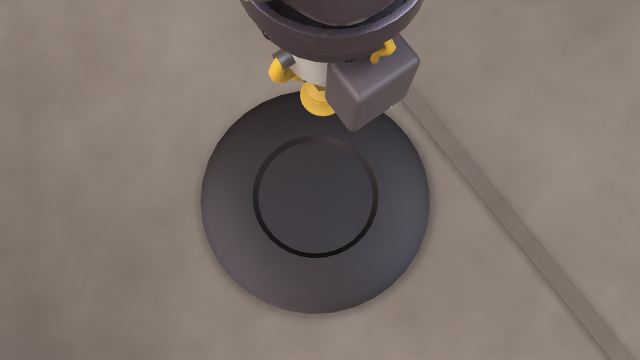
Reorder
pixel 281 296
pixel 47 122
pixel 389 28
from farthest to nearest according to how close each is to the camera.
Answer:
pixel 47 122 → pixel 281 296 → pixel 389 28

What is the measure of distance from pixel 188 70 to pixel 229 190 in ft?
0.454

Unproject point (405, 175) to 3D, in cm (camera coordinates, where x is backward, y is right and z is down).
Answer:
(-53.8, 8.2, -0.4)

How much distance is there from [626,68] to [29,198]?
2.019 feet

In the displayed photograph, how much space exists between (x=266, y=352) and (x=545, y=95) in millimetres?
377

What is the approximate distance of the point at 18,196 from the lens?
1.761 ft

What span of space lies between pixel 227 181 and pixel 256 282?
100 millimetres

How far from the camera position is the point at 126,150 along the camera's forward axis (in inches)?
21.66

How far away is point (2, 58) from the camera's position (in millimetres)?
573

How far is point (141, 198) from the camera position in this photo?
538 mm

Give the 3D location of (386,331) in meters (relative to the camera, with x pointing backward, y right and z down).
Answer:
(-0.511, 0.061, 0.139)

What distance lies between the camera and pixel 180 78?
0.571 metres

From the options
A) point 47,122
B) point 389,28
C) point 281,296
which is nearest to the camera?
point 389,28

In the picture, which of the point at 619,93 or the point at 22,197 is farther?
the point at 619,93

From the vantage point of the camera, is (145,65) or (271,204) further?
(145,65)

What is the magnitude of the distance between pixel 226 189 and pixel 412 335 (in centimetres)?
22.0

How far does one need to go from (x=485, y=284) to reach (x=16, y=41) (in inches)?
20.89

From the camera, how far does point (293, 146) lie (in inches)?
21.58

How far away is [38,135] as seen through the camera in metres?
0.553

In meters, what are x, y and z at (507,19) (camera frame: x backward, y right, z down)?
(-0.595, 0.200, -0.171)

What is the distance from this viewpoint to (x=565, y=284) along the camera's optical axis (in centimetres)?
52.2

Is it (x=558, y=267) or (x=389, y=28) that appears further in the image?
(x=558, y=267)

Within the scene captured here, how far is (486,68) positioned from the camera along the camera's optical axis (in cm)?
58.0
